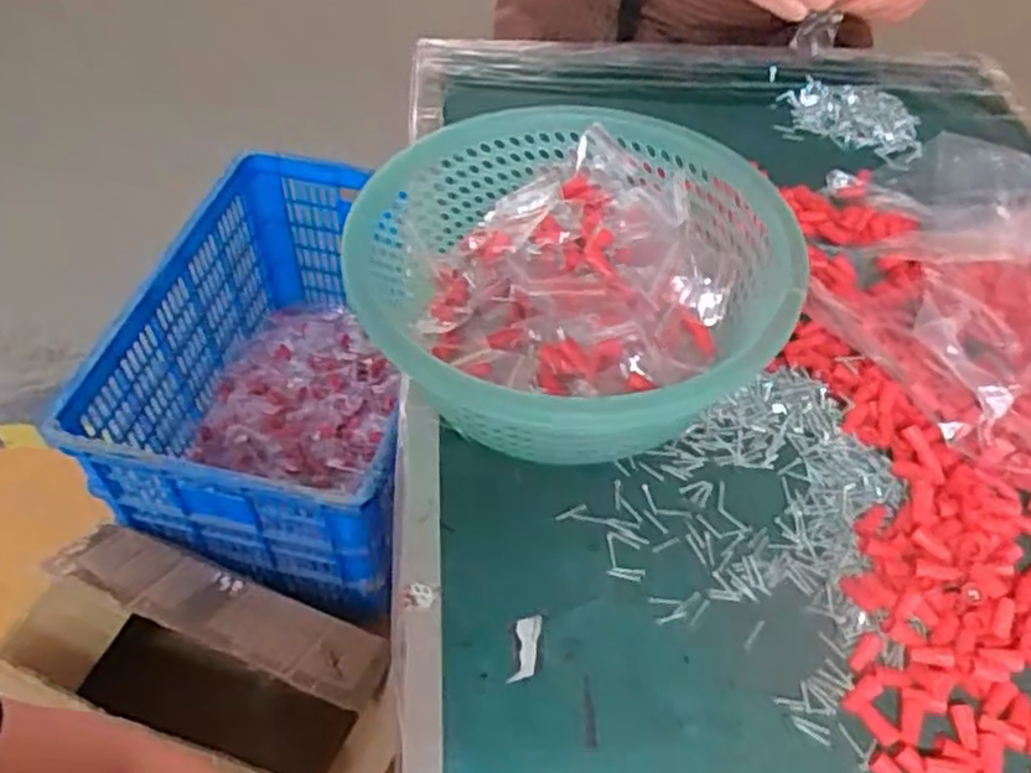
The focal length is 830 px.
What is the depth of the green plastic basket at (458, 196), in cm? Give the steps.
Endpoints: (344, 283), (808, 283)
Real size ≈ 30.1 cm
Size in the image = 808 − 344 = 464 px
Distance from the camera = focal length × real size / size in the image = 830 × 30.1 / 464 = 53.8 cm
